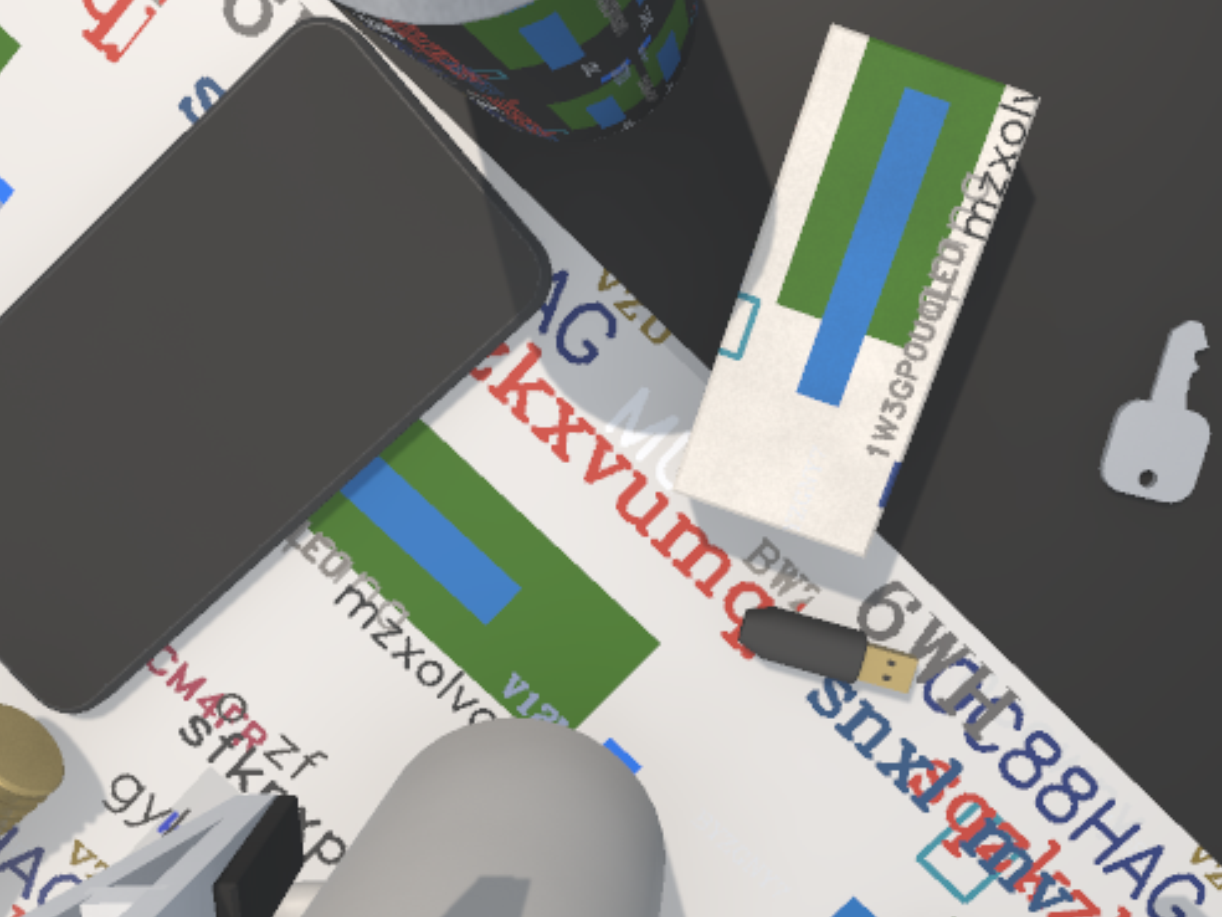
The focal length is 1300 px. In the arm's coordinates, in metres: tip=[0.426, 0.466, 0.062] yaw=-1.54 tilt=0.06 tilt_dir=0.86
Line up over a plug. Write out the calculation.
Plug: pixel (825, 649)
Where the gripper would land: (763, 539)
Error right in the picture ~ 0.013 m
Error up in the picture ~ -0.022 m
Picture right, in the arm's axes = (cos(yaw), sin(yaw)) = (cos(-1.54), sin(-1.54)) = (0.031, -1.000)
Picture up, in the arm's axes = (-sin(yaw), cos(yaw)) = (1.000, 0.031)
Move = error right * picture right + error up * picture up = 0.013 * (0.031, -1.000) + (-0.022) * (1.000, 0.031) = (-0.022, -0.014) m
Goal = tip + move = (0.426, 0.466) + (-0.022, -0.014) = (0.404, 0.452) m
Length of the move = sqrt((-0.022)**2 + (-0.014)**2) = 0.026 m
Lined up already (within 0.02 m)? 0.026 >= 0.02, so no
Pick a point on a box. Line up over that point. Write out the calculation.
Box: pixel (853, 289)
Where the gripper would land: (763, 539)
Error right in the picture ~ 0.018 m
Error up in the picture ~ 0.054 m
Picture right, in the arm's axes = (cos(yaw), sin(yaw)) = (cos(-1.54), sin(-1.54)) = (0.031, -1.000)
Picture up, in the arm's axes = (-sin(yaw), cos(yaw)) = (1.000, 0.031)
Move = error right * picture right + error up * picture up = 0.018 * (0.031, -1.000) + 0.054 * (1.000, 0.031) = (0.055, -0.016) m
Goal = tip + move = (0.426, 0.466) + (0.055, -0.016) = (0.481, 0.450) m
Length of the move = sqrt(0.055**2 + (-0.016)**2) = 0.057 m
Lined up already (within 0.02 m)? 0.057 >= 0.02, so no
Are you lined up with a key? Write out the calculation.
Key: pixel (1161, 428)
Where the gripper would land: (763, 539)
Error right in the picture ~ 0.086 m
Error up in the picture ~ 0.023 m
Picture right, in the arm's axes = (cos(yaw), sin(yaw)) = (cos(-1.54), sin(-1.54)) = (0.031, -1.000)
Picture up, in the arm's axes = (-sin(yaw), cos(yaw)) = (1.000, 0.031)
Move = error right * picture right + error up * picture up = 0.086 * (0.031, -1.000) + 0.023 * (1.000, 0.031) = (0.026, -0.085) m
Goal = tip + move = (0.426, 0.466) + (0.026, -0.085) = (0.452, 0.381) m
Length of the move = sqrt(0.026**2 + (-0.085)**2) = 0.089 m
Lined up (within 0.02 m)? 0.089 >= 0.02, so no
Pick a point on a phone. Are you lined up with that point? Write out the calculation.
Phone: pixel (202, 369)
Where the gripper would land: (763, 539)
Error right in the picture ~ -0.121 m
Error up in the picture ~ 0.042 m
Picture right, in the arm's axes = (cos(yaw), sin(yaw)) = (cos(-1.54), sin(-1.54)) = (0.031, -1.000)
Picture up, in the arm's axes = (-sin(yaw), cos(yaw)) = (1.000, 0.031)
Move = error right * picture right + error up * picture up = -0.121 * (0.031, -1.000) + 0.042 * (1.000, 0.031) = (0.038, 0.122) m
Goal = tip + move = (0.426, 0.466) + (0.038, 0.122) = (0.464, 0.588) m
Length of the move = sqrt(0.038**2 + 0.122**2) = 0.128 m
Lined up (within 0.02 m)? 0.128 >= 0.02, so no
